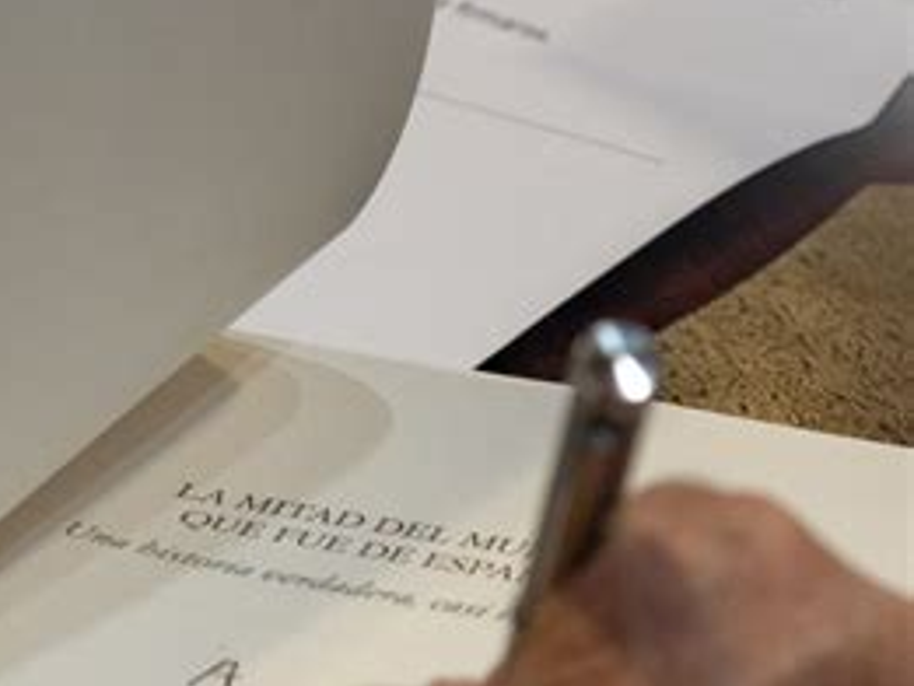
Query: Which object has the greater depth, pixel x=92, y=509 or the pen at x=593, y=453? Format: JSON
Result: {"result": "pixel x=92, y=509"}
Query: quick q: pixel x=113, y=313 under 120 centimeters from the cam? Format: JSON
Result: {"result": true}
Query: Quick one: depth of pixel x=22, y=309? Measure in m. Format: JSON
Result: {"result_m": 0.647}
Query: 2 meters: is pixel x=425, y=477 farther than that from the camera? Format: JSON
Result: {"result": false}
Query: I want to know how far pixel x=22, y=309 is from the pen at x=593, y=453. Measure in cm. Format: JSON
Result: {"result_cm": 18.9}
